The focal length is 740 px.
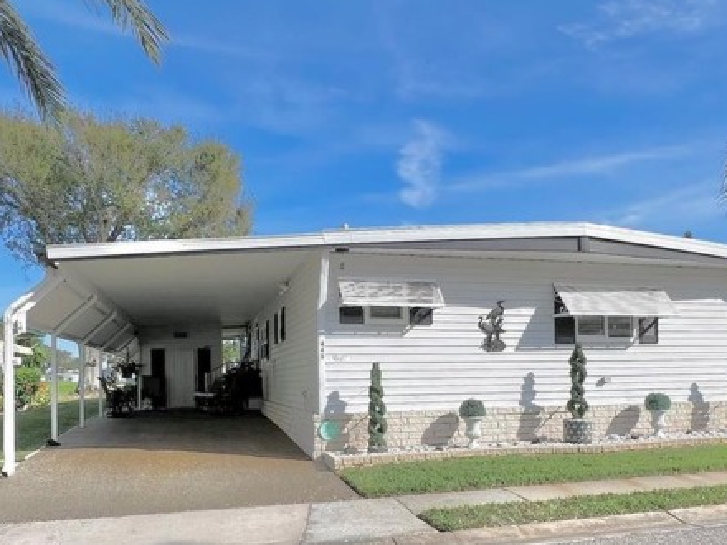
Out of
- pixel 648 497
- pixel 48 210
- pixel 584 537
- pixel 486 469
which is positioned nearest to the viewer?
pixel 584 537

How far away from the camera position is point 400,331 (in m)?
10.9

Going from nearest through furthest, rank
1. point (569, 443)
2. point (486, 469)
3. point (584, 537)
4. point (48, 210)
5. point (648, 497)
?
point (584, 537)
point (648, 497)
point (486, 469)
point (569, 443)
point (48, 210)

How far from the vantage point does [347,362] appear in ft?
34.7

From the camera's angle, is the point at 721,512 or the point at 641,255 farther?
the point at 641,255

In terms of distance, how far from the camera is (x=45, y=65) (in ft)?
37.2

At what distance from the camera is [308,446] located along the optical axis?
11.1 m

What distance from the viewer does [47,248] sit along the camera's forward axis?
9.35 metres

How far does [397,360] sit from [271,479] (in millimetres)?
2695

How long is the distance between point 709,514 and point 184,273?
7.85 meters

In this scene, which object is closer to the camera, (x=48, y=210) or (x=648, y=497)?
(x=648, y=497)

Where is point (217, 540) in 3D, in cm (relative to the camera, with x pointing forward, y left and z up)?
(638, 127, -233)

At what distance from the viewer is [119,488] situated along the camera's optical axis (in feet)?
28.5

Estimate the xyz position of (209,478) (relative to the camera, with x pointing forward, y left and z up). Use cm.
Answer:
(921, 194, -258)

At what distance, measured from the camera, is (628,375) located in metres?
12.2

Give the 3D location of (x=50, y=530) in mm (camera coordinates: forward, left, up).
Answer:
(6778, 2914, -2405)

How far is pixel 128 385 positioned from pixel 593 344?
14.6m

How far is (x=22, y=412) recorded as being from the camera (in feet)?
72.9

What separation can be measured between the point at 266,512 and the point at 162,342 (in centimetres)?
1690

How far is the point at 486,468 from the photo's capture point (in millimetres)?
9183

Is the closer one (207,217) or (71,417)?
(71,417)

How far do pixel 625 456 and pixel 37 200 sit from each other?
20.4m

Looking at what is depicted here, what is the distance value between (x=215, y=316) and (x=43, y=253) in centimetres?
1117
